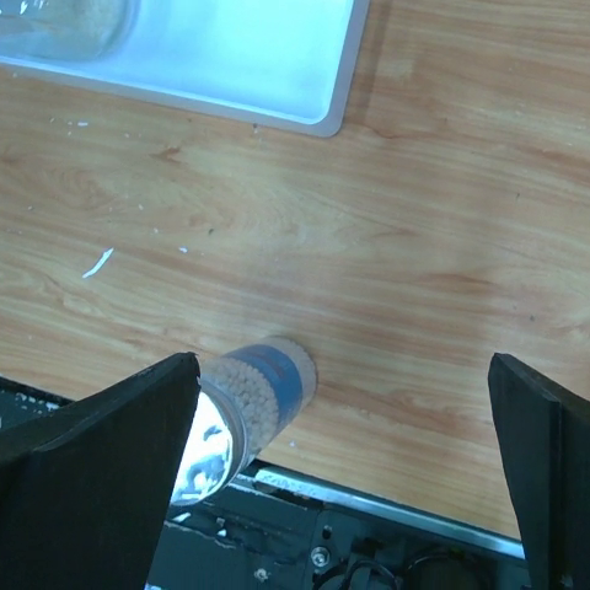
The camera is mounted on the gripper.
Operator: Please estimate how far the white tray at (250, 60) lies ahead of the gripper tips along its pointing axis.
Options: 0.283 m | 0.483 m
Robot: 0.283 m
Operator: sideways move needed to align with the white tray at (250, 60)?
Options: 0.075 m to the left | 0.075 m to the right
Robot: 0.075 m to the left
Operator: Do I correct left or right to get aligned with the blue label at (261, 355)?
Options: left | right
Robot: left
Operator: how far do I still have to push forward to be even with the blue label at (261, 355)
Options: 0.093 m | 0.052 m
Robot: 0.093 m
